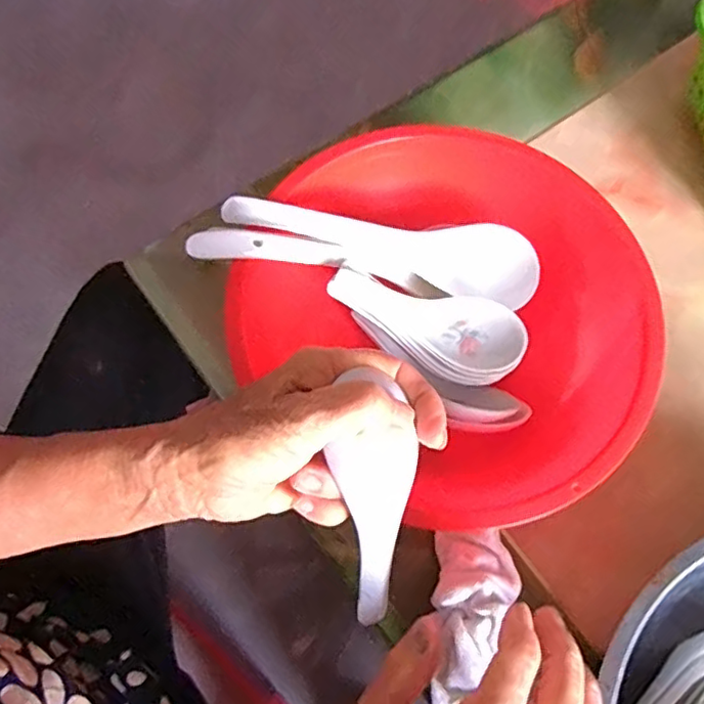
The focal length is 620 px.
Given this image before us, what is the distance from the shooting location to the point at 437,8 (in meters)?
1.298

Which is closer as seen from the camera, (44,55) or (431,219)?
(431,219)

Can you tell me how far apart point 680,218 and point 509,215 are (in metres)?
0.164

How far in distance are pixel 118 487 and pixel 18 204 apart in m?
1.318

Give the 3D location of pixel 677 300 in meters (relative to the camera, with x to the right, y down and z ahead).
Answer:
(0.239, -0.038, 0.455)

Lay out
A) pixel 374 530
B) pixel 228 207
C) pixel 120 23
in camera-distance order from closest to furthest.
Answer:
pixel 374 530, pixel 228 207, pixel 120 23

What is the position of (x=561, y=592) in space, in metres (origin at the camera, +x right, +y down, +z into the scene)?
(0.128, 0.148, 0.381)

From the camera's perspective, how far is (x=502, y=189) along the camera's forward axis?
414mm

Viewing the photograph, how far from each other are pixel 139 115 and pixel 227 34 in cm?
24.9

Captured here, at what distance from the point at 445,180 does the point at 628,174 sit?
0.180 m

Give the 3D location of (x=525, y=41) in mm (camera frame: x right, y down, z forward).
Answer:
(152, -273, 545)

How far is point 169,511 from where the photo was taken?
0.899 ft

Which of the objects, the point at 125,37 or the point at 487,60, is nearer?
the point at 487,60

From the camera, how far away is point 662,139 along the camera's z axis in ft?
1.663

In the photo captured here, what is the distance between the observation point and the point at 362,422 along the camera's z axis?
0.250 m

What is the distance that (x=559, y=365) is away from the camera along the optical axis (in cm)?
39.6

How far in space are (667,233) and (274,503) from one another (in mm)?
371

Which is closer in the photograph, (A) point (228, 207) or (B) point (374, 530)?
(B) point (374, 530)

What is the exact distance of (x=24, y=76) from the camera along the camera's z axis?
1.235 meters

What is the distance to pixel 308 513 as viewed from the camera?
276 millimetres

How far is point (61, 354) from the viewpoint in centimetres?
49.9

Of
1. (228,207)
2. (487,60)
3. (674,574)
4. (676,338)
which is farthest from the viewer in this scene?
(487,60)

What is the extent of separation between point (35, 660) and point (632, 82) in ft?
1.951
